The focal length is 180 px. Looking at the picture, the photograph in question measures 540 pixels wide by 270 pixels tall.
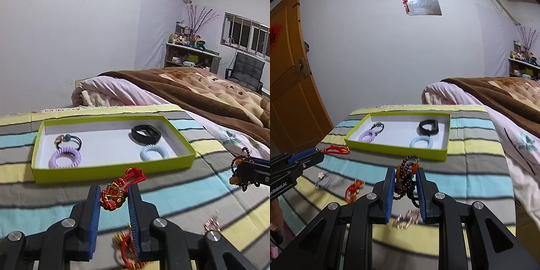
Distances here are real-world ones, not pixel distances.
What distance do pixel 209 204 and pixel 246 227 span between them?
82 mm

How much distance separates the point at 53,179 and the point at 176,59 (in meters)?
2.536

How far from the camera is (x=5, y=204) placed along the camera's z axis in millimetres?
191

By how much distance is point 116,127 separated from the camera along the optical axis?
403mm

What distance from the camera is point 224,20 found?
6.494 feet

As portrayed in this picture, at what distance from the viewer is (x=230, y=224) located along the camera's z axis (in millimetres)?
224

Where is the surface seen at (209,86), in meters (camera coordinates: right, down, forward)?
(0.527, -0.345, 1.140)

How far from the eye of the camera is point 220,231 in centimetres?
21.2

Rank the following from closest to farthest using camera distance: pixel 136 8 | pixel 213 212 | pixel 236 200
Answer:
pixel 213 212, pixel 236 200, pixel 136 8

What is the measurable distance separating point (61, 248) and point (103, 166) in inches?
7.76

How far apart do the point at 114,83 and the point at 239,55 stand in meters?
2.241

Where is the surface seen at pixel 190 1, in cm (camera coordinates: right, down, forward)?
(94.9, -212.6, 213.3)

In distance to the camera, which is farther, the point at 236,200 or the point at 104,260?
the point at 236,200

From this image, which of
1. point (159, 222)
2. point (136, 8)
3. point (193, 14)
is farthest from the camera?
point (193, 14)

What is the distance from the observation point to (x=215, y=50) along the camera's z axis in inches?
89.56

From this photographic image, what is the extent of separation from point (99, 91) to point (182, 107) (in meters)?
0.358

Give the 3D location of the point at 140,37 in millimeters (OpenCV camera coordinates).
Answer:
(90, -1132, 1836)

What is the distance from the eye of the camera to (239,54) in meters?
2.009

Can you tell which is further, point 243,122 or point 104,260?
point 243,122

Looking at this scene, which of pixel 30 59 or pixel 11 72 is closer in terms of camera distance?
pixel 11 72

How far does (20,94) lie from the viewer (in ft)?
3.525

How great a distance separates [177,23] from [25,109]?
8.024 ft

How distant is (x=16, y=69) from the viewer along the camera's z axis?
0.963m
